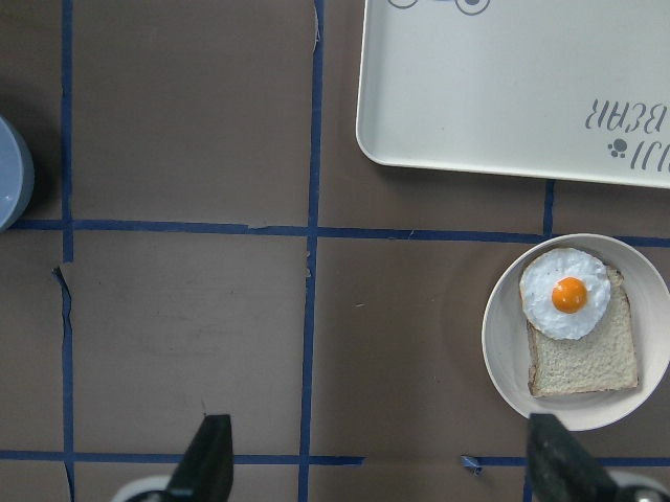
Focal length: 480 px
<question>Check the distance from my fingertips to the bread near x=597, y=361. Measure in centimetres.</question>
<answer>42.0 centimeters</answer>
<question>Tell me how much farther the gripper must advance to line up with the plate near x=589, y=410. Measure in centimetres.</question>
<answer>32.6 centimeters</answer>
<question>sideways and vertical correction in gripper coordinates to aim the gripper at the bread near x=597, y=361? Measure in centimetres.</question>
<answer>right 25.2 centimeters; down 8.8 centimeters</answer>
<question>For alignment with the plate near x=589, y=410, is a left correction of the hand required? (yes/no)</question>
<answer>no</answer>
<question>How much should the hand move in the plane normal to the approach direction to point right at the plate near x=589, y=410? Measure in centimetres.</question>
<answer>right 24.8 centimeters; down 14.2 centimeters</answer>
